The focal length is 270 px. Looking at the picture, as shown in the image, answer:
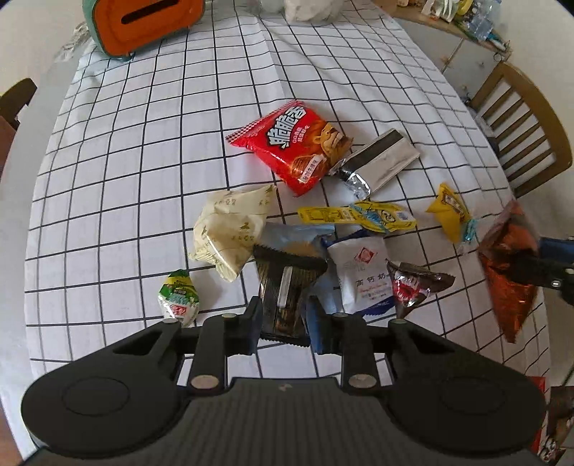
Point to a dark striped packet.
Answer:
(287, 276)

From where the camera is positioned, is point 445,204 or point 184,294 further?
point 445,204

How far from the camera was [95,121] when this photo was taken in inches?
10.68

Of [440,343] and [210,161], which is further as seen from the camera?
[210,161]

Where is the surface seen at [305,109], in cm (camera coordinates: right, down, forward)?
(2.3, -13.7, 26.2)

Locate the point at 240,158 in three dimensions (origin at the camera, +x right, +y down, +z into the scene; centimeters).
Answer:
(-4.5, -8.3, 27.1)

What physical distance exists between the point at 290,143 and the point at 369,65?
0.851 ft

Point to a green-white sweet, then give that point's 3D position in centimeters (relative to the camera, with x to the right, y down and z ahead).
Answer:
(178, 297), at (-8.6, 4.8, 20.4)

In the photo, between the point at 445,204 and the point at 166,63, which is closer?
the point at 445,204

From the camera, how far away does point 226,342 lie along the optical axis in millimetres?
94

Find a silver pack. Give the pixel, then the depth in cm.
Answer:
[377,165], 26.4 cm

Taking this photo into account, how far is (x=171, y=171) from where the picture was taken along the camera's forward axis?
25.8 cm

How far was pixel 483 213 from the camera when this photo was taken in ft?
0.924

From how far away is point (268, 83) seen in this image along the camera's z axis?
313 millimetres

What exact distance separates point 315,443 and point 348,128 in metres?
0.321

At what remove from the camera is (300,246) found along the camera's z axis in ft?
0.733

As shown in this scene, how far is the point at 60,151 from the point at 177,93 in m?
0.180

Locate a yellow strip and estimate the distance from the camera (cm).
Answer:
(354,214), 24.1 cm

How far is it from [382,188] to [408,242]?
65 millimetres

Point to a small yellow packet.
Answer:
(452, 212)

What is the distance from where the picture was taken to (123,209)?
23.9 cm

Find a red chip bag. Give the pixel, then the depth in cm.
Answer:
(294,143), 24.9 cm

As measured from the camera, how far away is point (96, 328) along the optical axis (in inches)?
7.82
